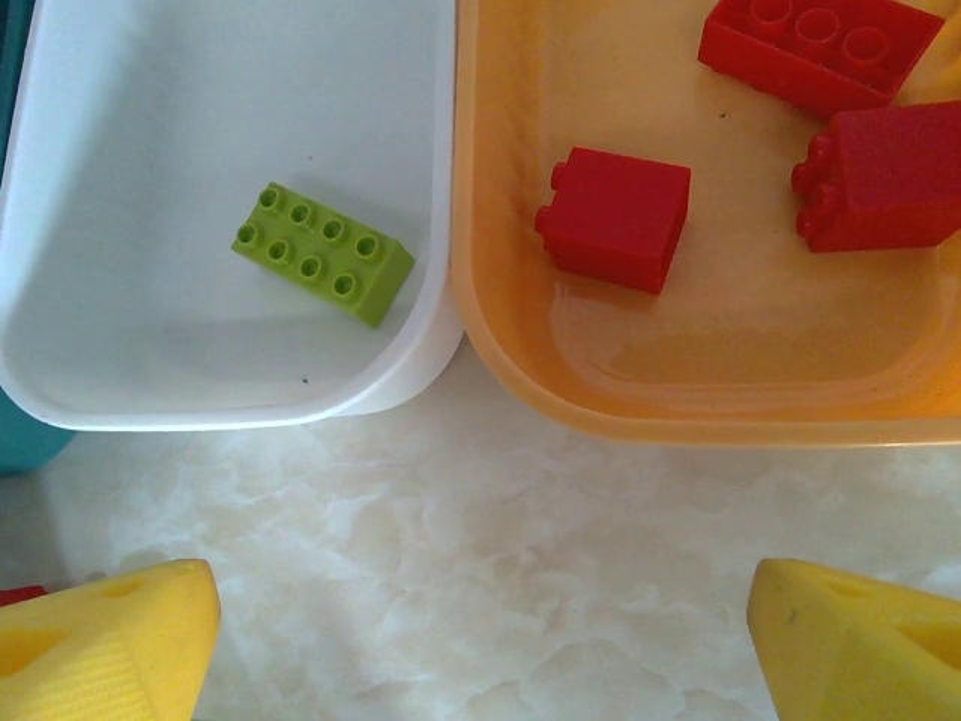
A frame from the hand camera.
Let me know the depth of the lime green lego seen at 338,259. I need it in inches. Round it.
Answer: 9 in.
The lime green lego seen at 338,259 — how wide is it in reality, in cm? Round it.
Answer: 3 cm.
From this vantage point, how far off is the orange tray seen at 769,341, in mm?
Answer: 194 mm.
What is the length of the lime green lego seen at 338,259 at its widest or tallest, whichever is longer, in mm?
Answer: 65 mm.
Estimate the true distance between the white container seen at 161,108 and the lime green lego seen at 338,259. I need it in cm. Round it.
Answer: 13 cm.
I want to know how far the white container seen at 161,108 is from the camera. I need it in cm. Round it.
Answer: 27 cm.
